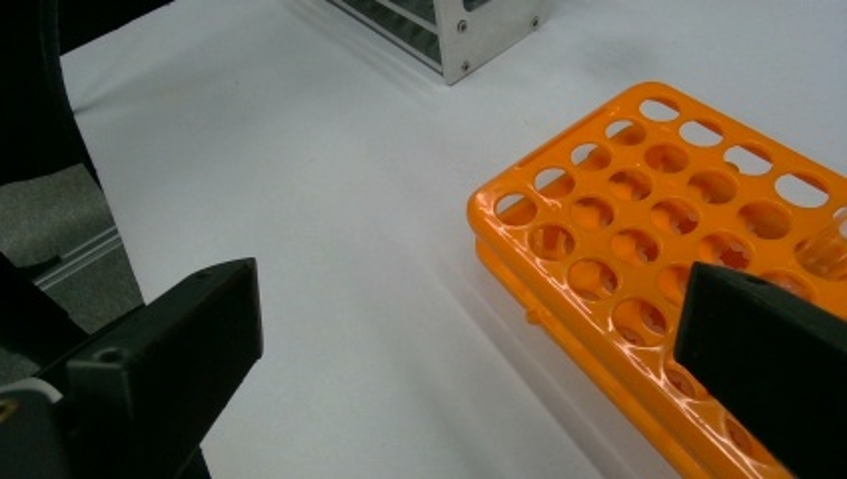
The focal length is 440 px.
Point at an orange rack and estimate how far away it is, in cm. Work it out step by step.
Location: (660, 230)
Opposite edges: (590, 377), (810, 160)
Apparent span = √((810 − 590)² + (377 − 160)²) = 309 px
Physical span ≈ 12.7 cm
Depth = focal length × physical span / apparent span = 440 × 12.7 / 309 = 18.1 cm
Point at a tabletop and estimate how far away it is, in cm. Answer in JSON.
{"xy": [330, 200], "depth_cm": 27.8}
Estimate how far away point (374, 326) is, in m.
0.226
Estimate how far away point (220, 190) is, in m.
0.302
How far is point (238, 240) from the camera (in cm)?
27.4
